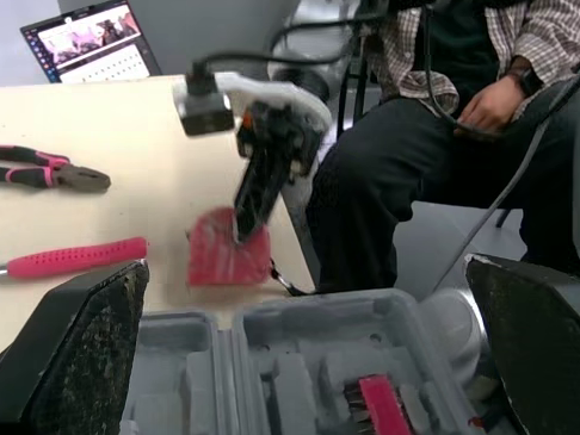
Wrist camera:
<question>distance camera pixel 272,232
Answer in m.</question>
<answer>about 0.373 meters</answer>
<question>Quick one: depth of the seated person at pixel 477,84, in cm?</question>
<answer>about 97.9 centimeters</answer>
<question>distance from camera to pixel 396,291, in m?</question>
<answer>about 0.305 meters</answer>
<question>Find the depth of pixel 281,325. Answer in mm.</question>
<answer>about 289 millimeters</answer>
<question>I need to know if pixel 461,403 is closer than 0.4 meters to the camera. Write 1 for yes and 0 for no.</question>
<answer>1</answer>
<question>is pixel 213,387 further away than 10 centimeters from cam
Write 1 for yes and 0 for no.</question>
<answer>1</answer>
